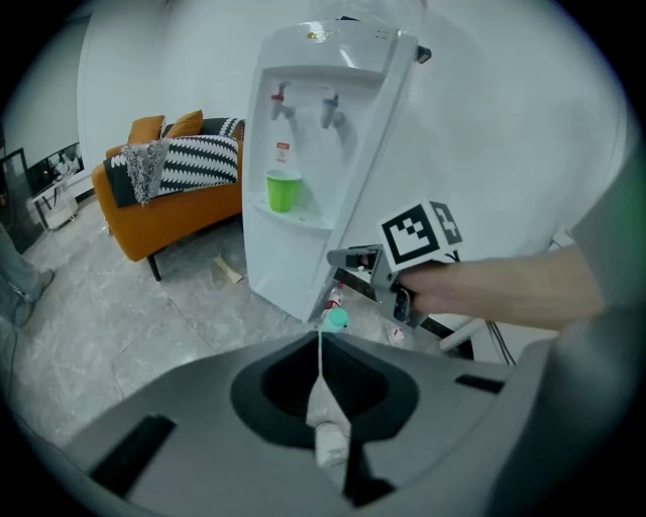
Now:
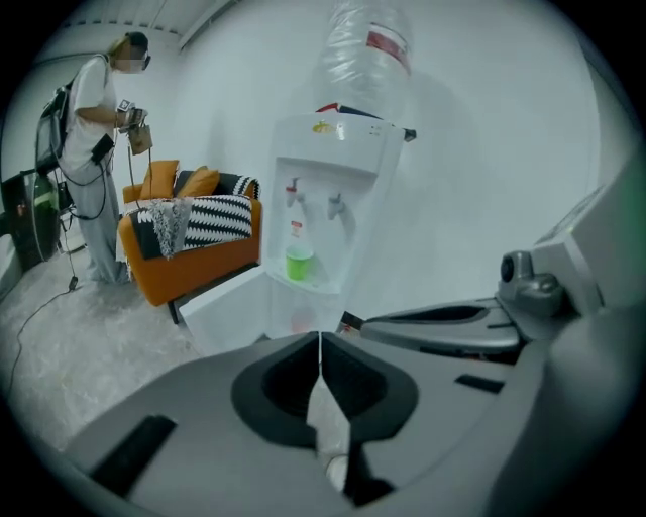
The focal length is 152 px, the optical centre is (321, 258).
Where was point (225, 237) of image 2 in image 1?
[207, 180]
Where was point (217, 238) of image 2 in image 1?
[197, 181]
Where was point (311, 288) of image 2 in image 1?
[298, 221]
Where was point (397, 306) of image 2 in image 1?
hidden
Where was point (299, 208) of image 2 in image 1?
[286, 126]
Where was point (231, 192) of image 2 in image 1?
[216, 134]
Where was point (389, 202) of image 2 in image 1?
[395, 140]
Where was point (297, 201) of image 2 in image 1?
[284, 116]
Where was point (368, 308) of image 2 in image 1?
hidden
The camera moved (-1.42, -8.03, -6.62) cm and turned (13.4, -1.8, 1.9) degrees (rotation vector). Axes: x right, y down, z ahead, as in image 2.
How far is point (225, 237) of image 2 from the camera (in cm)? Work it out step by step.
Same point in image 1: (207, 180)
Lens distortion: too large to triangulate
Depth ≈ 63.0 cm
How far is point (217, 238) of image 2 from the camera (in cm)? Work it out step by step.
Same point in image 1: (197, 181)
Lens distortion: too large to triangulate
Depth ≈ 59.6 cm
